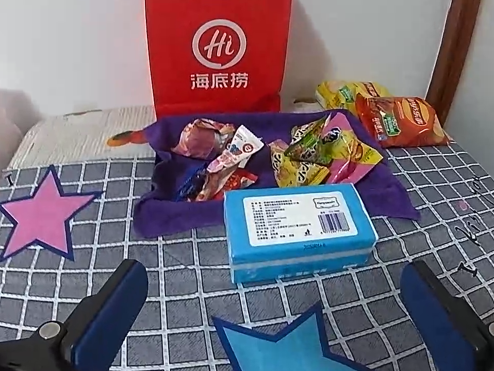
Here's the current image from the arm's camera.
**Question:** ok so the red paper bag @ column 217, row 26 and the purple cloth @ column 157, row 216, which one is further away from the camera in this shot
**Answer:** red paper bag

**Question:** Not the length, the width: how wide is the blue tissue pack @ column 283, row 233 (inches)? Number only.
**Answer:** 3.9

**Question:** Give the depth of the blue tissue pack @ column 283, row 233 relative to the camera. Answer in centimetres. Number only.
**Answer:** 31.5

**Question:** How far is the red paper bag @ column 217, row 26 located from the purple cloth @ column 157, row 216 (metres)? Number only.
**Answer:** 0.294

